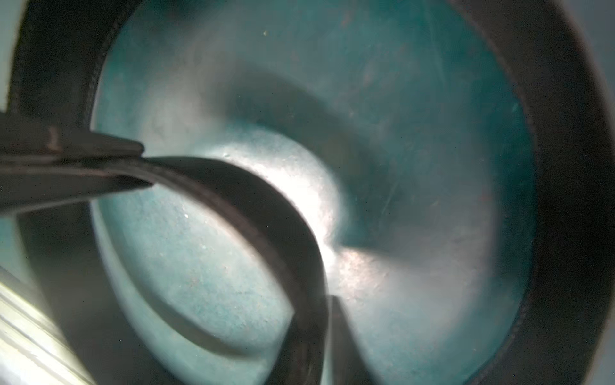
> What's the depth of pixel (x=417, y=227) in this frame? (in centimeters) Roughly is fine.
11 centimeters
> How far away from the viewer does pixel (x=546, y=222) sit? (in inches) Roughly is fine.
4 inches
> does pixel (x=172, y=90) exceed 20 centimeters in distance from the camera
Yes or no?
no
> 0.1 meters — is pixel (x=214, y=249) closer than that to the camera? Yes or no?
no
